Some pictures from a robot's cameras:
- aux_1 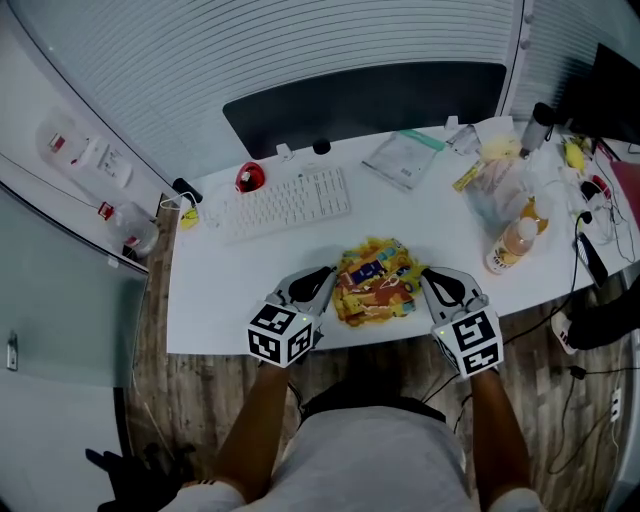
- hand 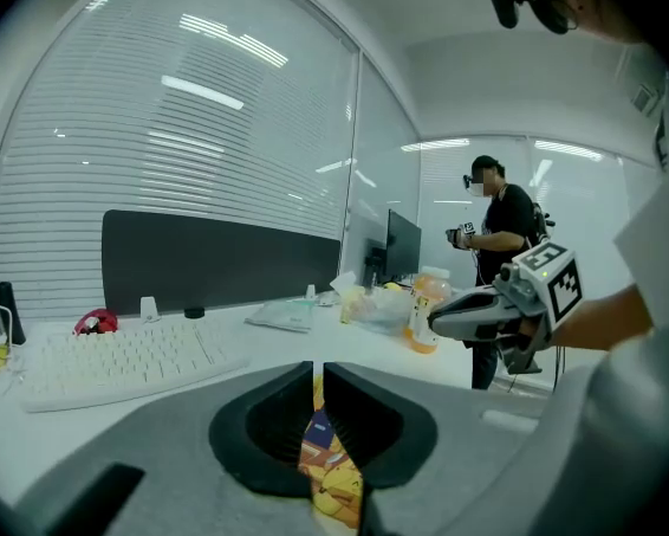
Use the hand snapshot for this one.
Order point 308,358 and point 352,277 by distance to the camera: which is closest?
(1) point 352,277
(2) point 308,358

(2) point 308,358

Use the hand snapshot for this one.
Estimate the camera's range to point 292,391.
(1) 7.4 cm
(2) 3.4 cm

(1) 7.4 cm

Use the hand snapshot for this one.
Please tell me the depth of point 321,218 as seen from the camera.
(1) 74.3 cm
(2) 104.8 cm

(1) 74.3 cm

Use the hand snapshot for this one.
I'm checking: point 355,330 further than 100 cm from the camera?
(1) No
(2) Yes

(1) No

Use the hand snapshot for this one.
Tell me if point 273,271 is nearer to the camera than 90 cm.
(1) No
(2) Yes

(2) Yes

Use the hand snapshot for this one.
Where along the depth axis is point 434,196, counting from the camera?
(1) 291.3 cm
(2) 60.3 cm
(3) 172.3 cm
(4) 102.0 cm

(3) 172.3 cm

